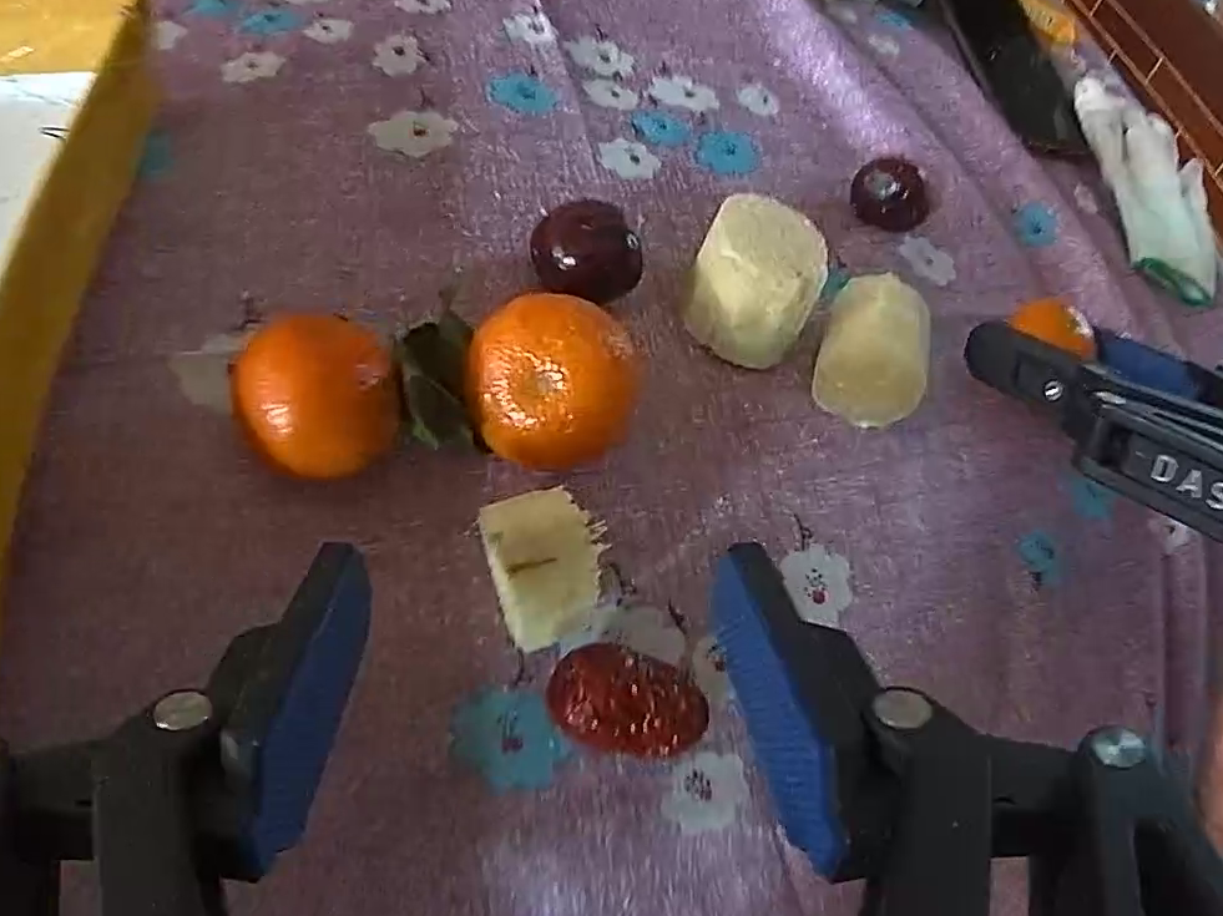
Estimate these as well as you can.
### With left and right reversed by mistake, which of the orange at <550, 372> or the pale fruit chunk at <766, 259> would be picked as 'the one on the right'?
The orange.

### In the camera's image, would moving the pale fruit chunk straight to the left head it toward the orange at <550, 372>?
Yes.

